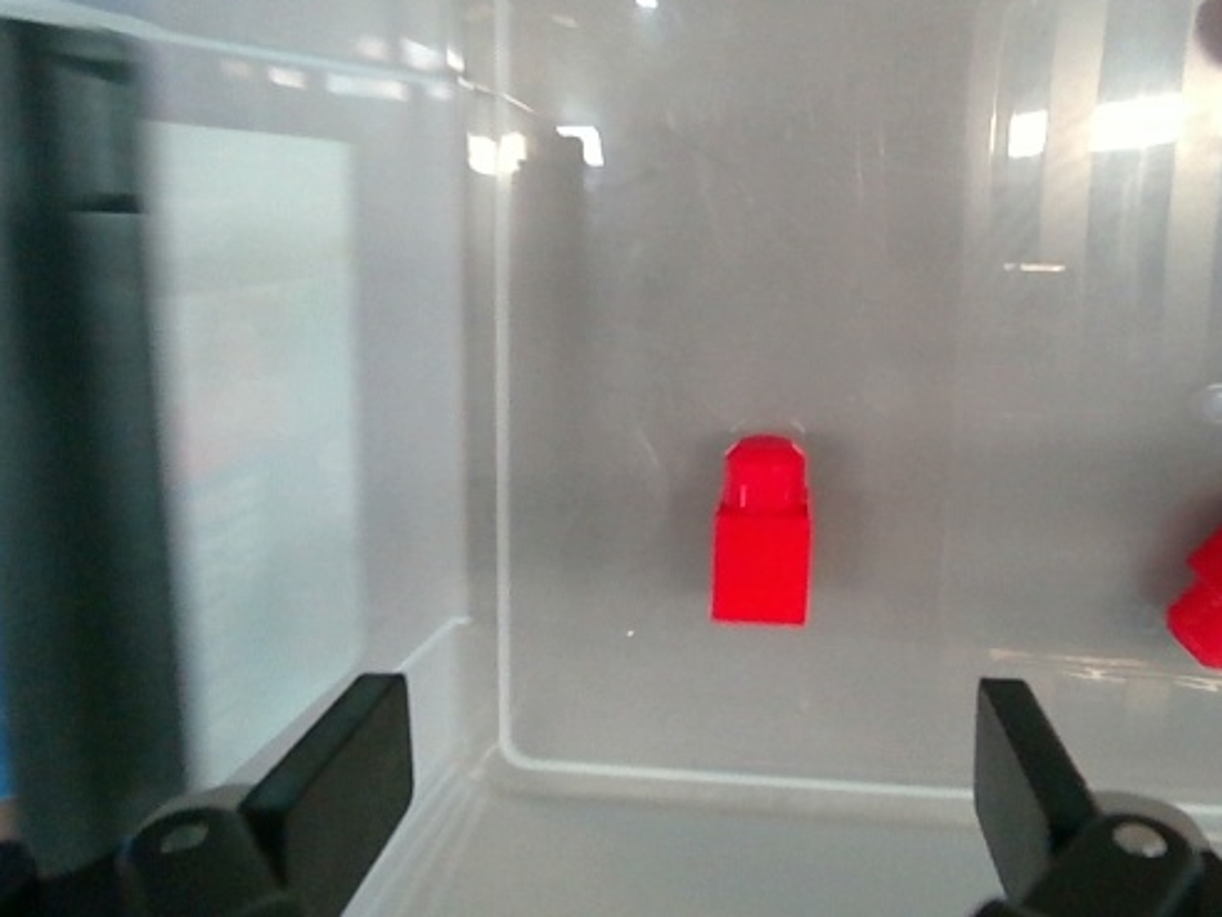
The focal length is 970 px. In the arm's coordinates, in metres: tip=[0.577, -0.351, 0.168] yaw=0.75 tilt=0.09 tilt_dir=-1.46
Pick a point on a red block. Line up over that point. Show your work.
Red block: at (766, 528)
Going straight down, the gripper lands at: (742, 503)
Error right in the image ~ 0.008 m
Error up in the image ~ -0.006 m
Image right, in the arm's axes = (cos(yaw), sin(yaw)) = (cos(0.75), sin(0.75)) = (0.732, 0.682)
Image up, in the arm's axes = (-sin(yaw), cos(yaw)) = (-0.682, 0.732)
Move = error right * image right + error up * image up = 0.008 * (0.732, 0.682) + (-0.006) * (-0.682, 0.732) = (0.010, 0.001) m
Target = tip + move = (0.577, -0.351) + (0.010, 0.001) = (0.587, -0.350) m
Distance to move = sqrt(0.010**2 + 0.001**2) = 0.010 m
Lined up to begin with (within 0.02 m)? 0.010 < 0.02, so yes
